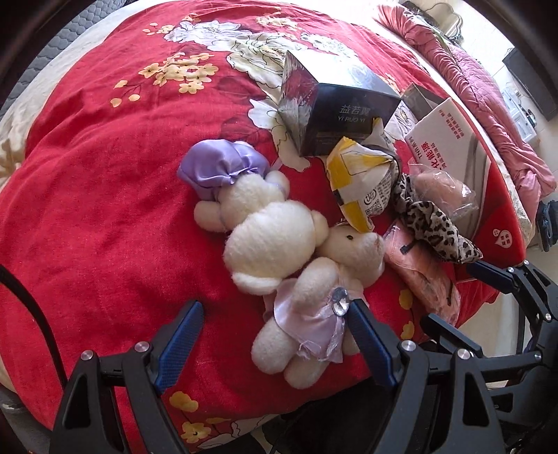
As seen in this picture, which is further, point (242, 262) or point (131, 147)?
point (131, 147)

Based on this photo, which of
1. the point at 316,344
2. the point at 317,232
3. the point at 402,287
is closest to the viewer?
the point at 316,344

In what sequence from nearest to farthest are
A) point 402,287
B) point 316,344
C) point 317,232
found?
1. point 316,344
2. point 317,232
3. point 402,287

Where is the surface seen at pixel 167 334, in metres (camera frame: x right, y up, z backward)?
(-0.047, -0.039, -0.078)

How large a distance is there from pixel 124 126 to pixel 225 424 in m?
0.243

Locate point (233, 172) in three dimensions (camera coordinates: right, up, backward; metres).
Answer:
(-0.023, 0.038, -0.106)

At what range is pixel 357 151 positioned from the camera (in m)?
0.102

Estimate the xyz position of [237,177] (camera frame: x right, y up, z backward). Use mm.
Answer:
(-21, 35, -108)

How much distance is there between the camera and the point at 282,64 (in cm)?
18.8

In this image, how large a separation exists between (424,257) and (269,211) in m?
0.120

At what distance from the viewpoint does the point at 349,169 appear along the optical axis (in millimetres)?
105

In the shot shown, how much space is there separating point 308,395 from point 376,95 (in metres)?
0.213

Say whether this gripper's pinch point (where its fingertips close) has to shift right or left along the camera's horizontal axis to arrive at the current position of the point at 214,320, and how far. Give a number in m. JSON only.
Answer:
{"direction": "left", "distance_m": 0.035}

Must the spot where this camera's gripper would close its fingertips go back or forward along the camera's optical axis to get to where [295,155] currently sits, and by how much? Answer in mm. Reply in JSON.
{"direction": "forward", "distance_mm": 29}

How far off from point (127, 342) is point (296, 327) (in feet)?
0.335

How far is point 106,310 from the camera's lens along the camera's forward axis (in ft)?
0.312

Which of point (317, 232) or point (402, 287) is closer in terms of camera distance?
point (317, 232)

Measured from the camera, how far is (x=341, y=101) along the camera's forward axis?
0.117 metres

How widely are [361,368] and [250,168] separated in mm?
152

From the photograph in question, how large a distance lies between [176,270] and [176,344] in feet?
0.158

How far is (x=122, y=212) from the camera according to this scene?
0.114m

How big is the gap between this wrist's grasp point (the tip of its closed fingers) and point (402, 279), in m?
0.097

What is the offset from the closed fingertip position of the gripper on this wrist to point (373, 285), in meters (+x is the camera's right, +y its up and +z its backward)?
(0.068, 0.006, -0.007)

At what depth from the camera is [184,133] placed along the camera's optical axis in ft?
0.443

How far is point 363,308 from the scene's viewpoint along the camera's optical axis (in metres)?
0.097

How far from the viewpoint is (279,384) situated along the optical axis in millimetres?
111

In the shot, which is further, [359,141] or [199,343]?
[359,141]
